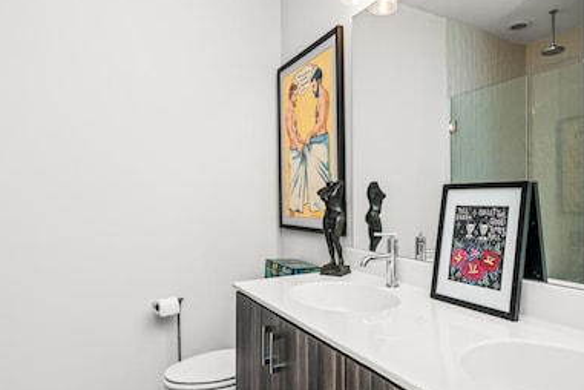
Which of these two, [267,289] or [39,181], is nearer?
[267,289]

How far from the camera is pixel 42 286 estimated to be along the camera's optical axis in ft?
6.67

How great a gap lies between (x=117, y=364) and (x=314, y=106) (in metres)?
1.62

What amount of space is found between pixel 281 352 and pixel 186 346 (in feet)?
4.01

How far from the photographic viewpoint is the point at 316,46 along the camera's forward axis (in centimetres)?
215

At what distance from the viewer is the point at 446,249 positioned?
4.34 ft

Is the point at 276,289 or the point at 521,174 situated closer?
the point at 521,174

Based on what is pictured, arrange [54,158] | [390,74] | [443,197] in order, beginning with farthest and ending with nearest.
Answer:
[54,158] → [390,74] → [443,197]

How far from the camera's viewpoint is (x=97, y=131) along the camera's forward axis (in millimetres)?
2154

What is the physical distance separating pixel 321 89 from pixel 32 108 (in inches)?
51.8

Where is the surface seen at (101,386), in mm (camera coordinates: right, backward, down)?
(-914, -2125, 931)

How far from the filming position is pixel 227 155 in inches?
96.5

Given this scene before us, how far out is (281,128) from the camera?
254 centimetres

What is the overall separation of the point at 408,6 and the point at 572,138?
88 centimetres

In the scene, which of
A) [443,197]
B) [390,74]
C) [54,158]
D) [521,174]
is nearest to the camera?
[521,174]

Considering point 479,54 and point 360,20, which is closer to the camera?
point 479,54

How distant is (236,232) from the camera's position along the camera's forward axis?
247 centimetres

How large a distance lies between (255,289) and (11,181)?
1.25 metres

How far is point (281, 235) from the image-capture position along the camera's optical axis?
2.59m

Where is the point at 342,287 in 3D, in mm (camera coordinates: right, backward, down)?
(206, -1657, 368)

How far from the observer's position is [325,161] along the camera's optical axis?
6.83 ft

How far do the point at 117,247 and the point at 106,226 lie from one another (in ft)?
0.39

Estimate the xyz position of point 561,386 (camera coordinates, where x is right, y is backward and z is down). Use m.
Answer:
(0.58, -0.85, 0.41)
